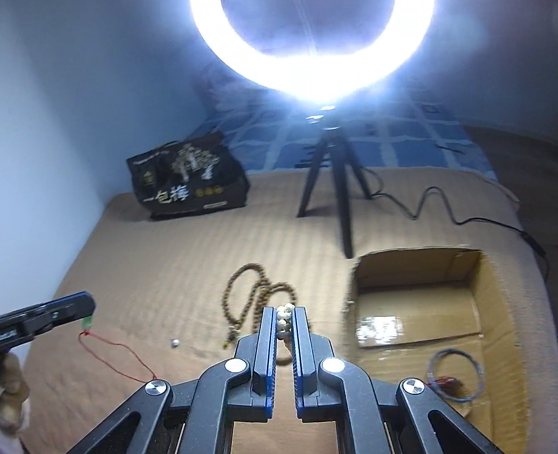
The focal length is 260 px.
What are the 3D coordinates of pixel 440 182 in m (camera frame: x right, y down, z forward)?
(0.307, -0.091, 0.422)

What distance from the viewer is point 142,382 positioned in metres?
0.27

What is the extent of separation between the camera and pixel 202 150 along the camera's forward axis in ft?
1.44

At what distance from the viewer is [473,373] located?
18.7cm

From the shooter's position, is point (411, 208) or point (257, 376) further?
point (411, 208)

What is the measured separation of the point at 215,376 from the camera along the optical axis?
0.07 m

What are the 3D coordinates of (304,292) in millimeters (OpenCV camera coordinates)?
(33, 85, 330)

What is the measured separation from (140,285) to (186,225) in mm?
151

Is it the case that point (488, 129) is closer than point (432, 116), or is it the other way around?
point (432, 116)

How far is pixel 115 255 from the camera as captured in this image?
0.49 meters

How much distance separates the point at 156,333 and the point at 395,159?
56.9cm

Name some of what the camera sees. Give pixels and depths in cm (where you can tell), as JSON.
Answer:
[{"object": "black tripod", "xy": [342, 187], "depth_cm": 33.1}, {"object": "open box", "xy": [495, 305], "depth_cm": 19.7}, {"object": "long brown bead necklace", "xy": [247, 301]}, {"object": "thin bangle", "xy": [455, 374]}, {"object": "small white bead", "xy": [175, 341], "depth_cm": 31.0}, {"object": "black bag", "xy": [188, 180], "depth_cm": 47.4}]

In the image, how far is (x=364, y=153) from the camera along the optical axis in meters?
0.57

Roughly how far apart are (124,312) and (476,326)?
1.714 ft

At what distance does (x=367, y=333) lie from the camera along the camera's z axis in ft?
0.85

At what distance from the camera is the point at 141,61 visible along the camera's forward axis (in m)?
0.69

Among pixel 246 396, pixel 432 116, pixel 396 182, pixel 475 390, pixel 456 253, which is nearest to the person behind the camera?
pixel 246 396

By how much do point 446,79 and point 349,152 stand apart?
134.1 centimetres
